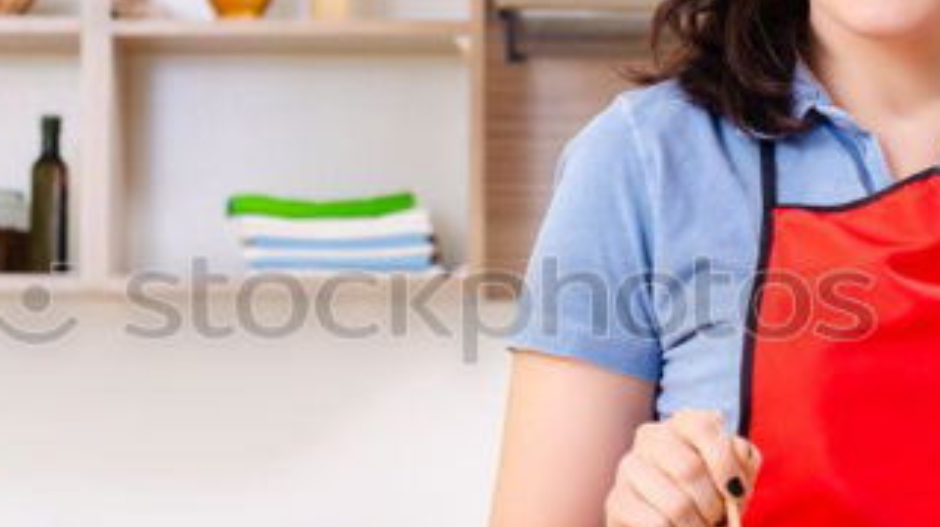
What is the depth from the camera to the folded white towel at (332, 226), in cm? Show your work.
Opposite edges: (233, 232), (431, 221)
Real span across the line of sight ~ 29.1 cm
Apparent span = sqrt((431 - 233)**2 + (232 - 221)**2) = 198 px
Focal length ~ 2430 px
Distance from the camera = focal length * real span / apparent span = 2430 * 29.1 / 198 = 357.1 cm
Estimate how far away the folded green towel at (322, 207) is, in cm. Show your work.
Opposite edges: (226, 207), (418, 205)
Real span across the line of sight ~ 28.4 cm
Apparent span = sqrt((418 - 226)**2 + (207 - 205)**2) = 192 px
Distance from the camera = focal length * real span / apparent span = 2430 * 28.4 / 192 = 359.4 cm
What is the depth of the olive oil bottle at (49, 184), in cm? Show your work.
Opposite edges: (49, 113), (49, 274)
Real span across the line of sight ~ 24.3 cm
Apparent span = 274 - 113 = 161 px
Distance from the camera = focal length * real span / apparent span = 2430 * 24.3 / 161 = 366.8 cm
